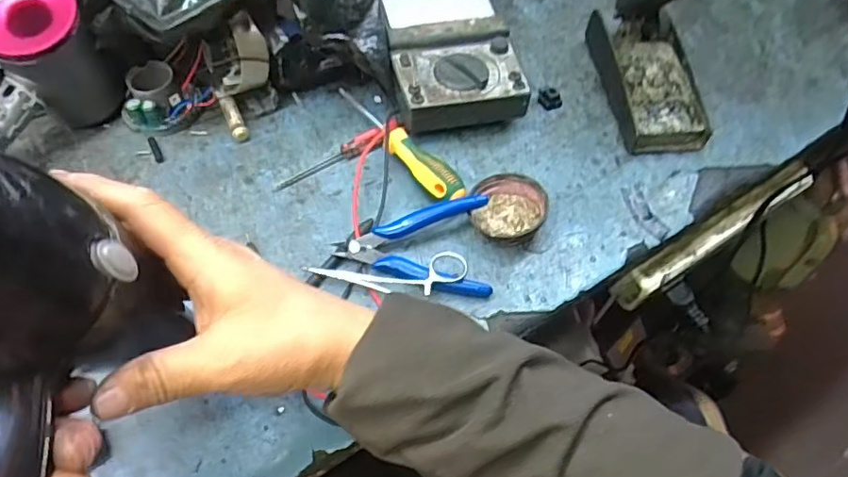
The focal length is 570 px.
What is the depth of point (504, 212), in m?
0.452
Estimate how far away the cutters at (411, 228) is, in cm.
44.4
